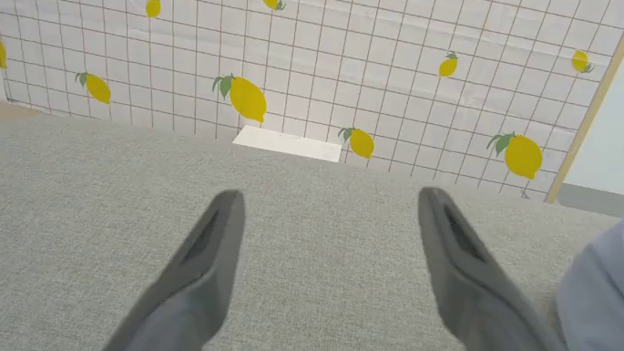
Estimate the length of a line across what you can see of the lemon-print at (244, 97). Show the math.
Actual size ~ 11.7 cm
Endpoints: (222, 76), (263, 114)
Size in pixels = sqrt((263 - 222)**2 + (114 - 76)**2) = 56 px
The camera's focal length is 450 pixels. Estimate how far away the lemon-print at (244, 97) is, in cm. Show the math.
Distance = focal length * actual size / size in pixels = 450 * 11.7 / 56 = 94.0 cm
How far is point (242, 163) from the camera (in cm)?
40.7
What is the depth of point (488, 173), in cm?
95.8
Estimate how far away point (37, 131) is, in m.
0.418
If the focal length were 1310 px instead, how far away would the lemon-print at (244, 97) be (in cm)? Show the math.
Distance = focal length * actual size / size in pixels = 1310 * 11.7 / 56 = 273.7 cm
